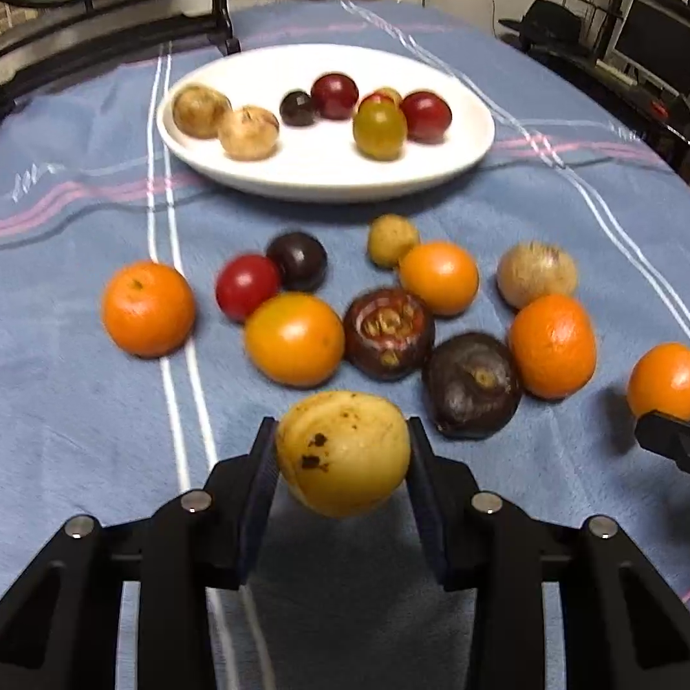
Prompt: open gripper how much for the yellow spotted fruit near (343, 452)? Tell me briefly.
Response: Side to side, the width of the yellow spotted fruit near (343, 452) is about 3.6 cm.

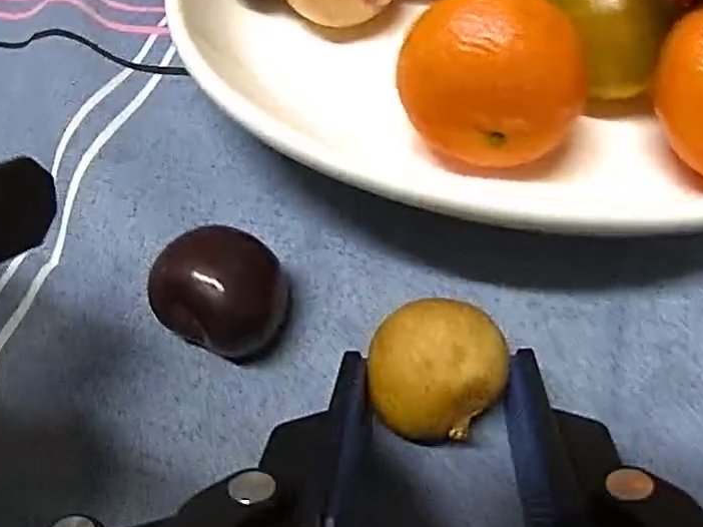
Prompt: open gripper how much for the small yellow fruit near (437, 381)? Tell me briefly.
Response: Side to side, the width of the small yellow fruit near (437, 381) is about 2.6 cm.

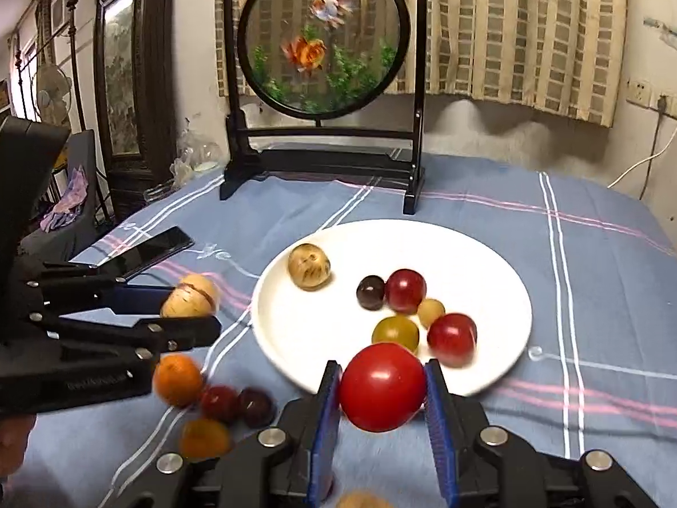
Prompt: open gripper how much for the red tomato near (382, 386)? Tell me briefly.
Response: Side to side, the width of the red tomato near (382, 386) is about 2.7 cm.

